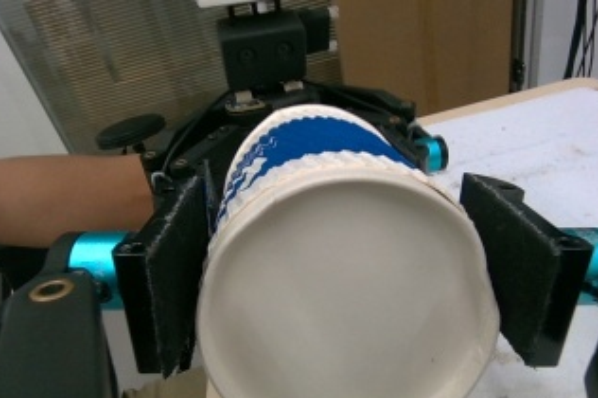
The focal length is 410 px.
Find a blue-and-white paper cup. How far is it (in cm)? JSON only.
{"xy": [349, 313], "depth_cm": 8.0}
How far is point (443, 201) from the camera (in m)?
0.071
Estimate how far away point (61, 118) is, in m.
2.085
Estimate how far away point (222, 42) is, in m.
0.204
